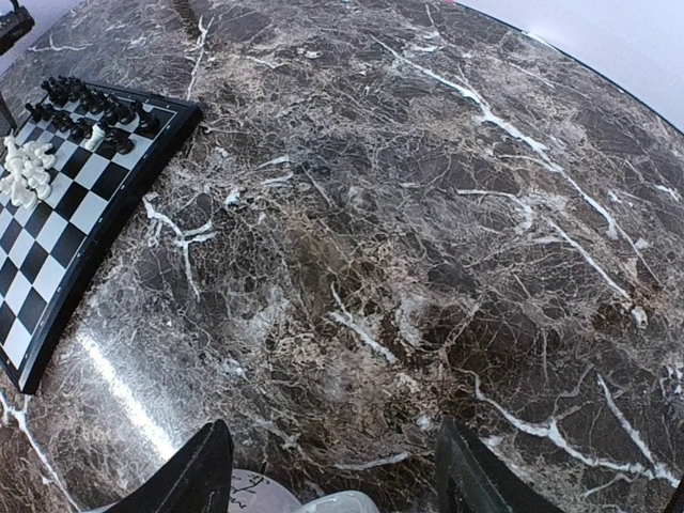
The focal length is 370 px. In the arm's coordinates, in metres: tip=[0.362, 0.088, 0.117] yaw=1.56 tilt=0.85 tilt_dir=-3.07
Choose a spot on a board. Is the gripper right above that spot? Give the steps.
Board: at (56, 243)
Where the gripper would land: (352, 423)
Error right in the image ~ -0.242 m
Error up in the image ~ 0.119 m
Image right, in the arm's axes = (cos(yaw), sin(yaw)) = (cos(1.56), sin(1.56)) = (0.011, 1.000)
Image up, in the arm's axes = (-sin(yaw), cos(yaw)) = (-1.000, 0.011)
Move = error right * image right + error up * image up = -0.242 * (0.011, 1.000) + 0.119 * (-1.000, 0.011) = (-0.122, -0.241) m
New position = tip + move = (0.362, 0.088) + (-0.122, -0.241) = (0.240, -0.153) m
Distance to move = sqrt((-0.122)**2 + (-0.241)**2) = 0.270 m
Lined up (within 0.02 m)? 0.270 >= 0.02, so no
